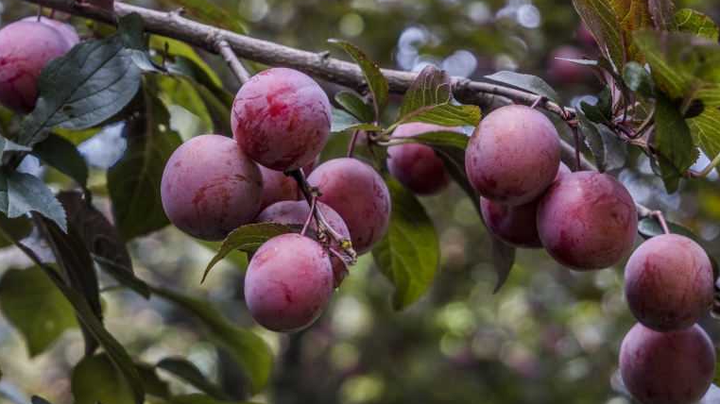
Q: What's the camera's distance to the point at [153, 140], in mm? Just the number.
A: 345
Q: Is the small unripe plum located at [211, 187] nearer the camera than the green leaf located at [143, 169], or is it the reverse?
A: small unripe plum
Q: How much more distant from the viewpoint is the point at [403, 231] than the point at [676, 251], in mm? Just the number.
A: 75
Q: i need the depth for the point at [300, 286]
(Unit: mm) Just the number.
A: 244
